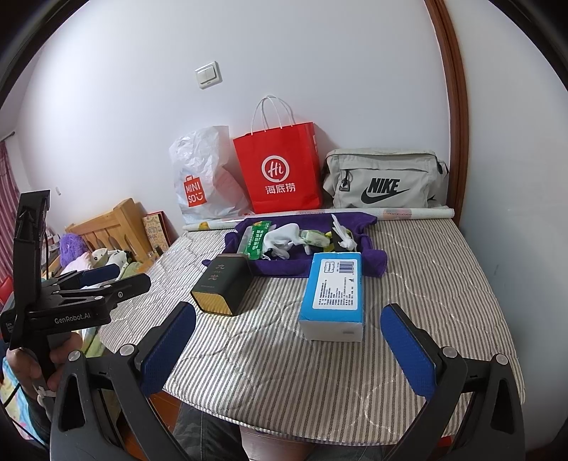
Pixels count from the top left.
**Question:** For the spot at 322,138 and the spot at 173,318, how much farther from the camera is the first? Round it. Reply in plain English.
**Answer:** Roughly 56 cm farther from the camera.

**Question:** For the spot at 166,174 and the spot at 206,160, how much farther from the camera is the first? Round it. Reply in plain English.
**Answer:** Roughly 21 cm farther from the camera.

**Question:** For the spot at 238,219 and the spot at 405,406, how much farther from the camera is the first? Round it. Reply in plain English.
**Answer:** Roughly 48 cm farther from the camera.

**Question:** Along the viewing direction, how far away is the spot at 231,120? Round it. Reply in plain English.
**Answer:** It's about 66 cm away.

